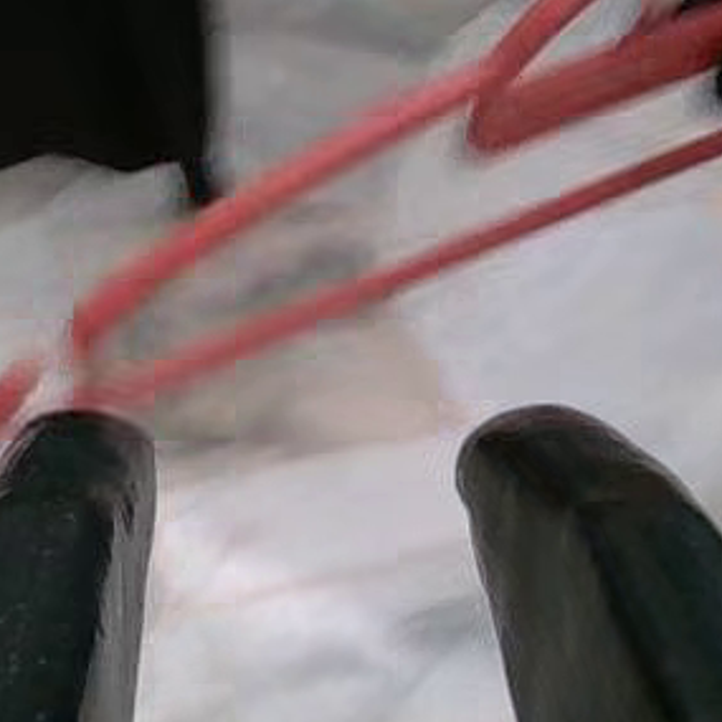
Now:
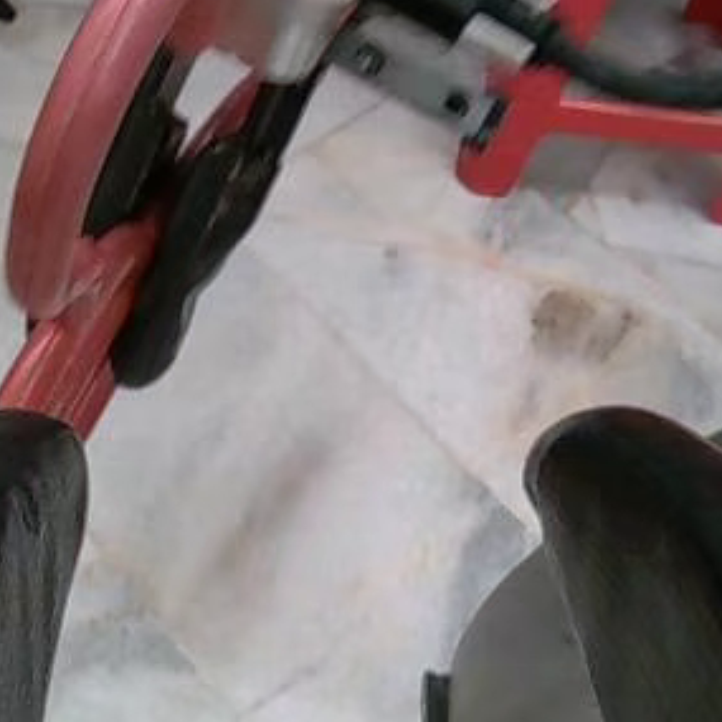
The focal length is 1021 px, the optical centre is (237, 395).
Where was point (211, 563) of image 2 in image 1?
hidden
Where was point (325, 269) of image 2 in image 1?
out of view
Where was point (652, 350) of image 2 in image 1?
out of view
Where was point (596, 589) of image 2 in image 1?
on the gripper
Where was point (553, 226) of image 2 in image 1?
out of view
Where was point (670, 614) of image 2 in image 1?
on the gripper
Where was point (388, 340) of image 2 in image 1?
out of view
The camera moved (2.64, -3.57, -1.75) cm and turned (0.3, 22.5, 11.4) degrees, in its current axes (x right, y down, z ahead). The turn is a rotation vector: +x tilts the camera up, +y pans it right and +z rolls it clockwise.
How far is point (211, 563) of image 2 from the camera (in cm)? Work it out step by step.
Same point in image 1: hidden, so can't triangulate
Depth by eye ≈ 91.2 cm
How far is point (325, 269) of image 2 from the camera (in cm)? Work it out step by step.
Same point in image 1: out of view, so can't triangulate
Depth by eye ≈ 107.8 cm
